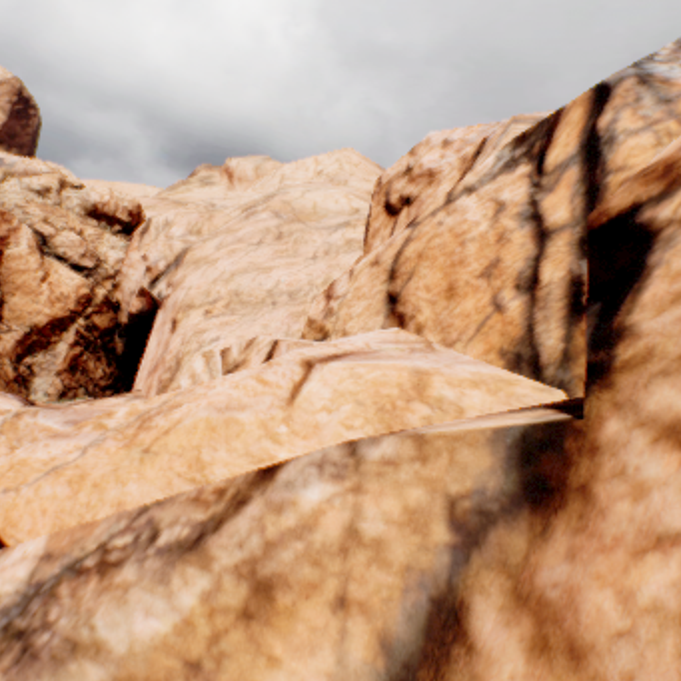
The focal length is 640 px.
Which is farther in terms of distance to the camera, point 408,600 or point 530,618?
point 408,600

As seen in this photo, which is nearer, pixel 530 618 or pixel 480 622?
pixel 530 618

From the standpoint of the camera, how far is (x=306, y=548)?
4.47 meters

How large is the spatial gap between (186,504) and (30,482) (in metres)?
7.88

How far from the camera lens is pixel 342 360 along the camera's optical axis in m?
12.2

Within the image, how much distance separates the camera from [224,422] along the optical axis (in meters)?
11.3

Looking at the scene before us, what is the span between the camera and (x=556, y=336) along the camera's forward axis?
10.7 metres

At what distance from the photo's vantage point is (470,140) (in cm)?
1910

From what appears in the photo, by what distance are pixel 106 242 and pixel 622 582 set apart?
30.9 metres

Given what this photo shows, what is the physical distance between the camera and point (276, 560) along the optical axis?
4464 mm

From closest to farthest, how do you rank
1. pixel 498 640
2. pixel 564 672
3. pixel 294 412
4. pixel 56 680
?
pixel 564 672
pixel 498 640
pixel 56 680
pixel 294 412

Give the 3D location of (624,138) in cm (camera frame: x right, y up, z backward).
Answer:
(480, 348, -1105)

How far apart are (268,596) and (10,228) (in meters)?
25.5

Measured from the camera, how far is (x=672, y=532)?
2.99 metres

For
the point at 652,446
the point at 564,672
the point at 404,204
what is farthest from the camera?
the point at 404,204

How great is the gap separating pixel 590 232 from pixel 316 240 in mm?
17796

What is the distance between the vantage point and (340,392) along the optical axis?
11.3m

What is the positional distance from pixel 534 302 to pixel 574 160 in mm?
3030

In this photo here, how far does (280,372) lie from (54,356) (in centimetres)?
1889

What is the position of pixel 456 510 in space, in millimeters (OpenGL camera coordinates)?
(696, -1028, -4092)

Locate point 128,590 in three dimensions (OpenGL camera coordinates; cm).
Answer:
(-152, -175, -458)

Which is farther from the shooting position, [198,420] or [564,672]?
[198,420]

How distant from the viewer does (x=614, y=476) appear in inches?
138
